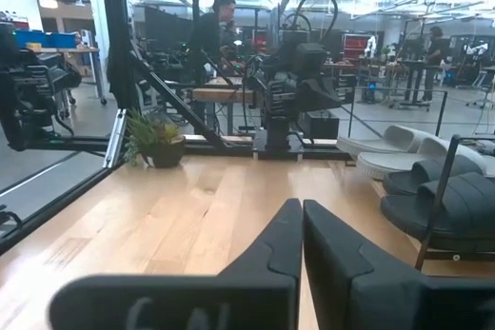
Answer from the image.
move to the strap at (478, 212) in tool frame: right by 0.215 metres, down by 0.106 metres, forward by 0.201 metres
